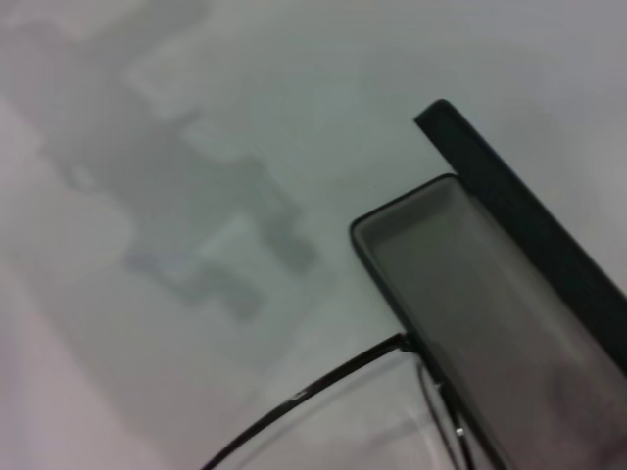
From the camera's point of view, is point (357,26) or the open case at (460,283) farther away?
Point (357,26)

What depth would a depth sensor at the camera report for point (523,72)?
35.3 centimetres

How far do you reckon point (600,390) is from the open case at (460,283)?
7.4 centimetres

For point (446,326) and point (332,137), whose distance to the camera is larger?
Point (332,137)

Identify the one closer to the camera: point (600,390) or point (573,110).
Point (600,390)

